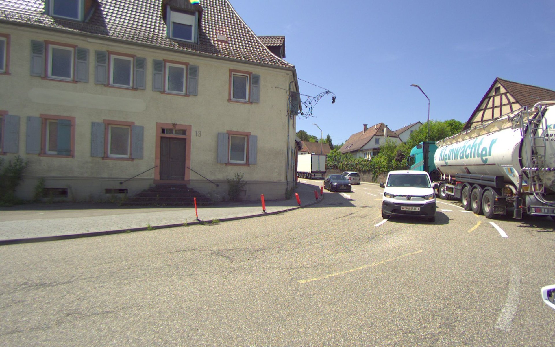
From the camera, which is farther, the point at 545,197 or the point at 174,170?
the point at 174,170

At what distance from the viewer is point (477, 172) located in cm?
1178

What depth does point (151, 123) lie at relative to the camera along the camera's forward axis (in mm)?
13547

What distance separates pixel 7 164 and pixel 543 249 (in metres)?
17.4

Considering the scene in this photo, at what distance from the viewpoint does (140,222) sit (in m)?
8.04

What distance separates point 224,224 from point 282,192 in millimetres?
7339

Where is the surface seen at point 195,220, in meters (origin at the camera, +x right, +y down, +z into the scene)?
(-2.62, 1.36, 8.90)

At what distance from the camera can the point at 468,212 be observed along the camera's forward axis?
12.1m

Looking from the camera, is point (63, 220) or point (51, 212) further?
point (51, 212)

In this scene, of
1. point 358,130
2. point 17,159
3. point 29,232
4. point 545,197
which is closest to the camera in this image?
point 29,232

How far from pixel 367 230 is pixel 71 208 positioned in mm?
10477

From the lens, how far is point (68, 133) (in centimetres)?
1245

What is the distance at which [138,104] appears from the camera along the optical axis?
13361mm

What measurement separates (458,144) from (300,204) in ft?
28.0

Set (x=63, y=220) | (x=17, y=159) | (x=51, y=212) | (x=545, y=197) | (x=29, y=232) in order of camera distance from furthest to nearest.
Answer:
(x=17, y=159), (x=51, y=212), (x=545, y=197), (x=63, y=220), (x=29, y=232)

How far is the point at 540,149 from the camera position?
835cm

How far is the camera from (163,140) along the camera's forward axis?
13876mm

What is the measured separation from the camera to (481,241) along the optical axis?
22.3 ft

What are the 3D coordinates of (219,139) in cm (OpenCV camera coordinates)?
(-304, -174, 1446)

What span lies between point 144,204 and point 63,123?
502cm

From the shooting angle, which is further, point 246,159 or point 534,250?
point 246,159

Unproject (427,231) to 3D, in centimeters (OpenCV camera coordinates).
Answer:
(418, 152, 804)

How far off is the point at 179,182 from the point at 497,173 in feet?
43.7
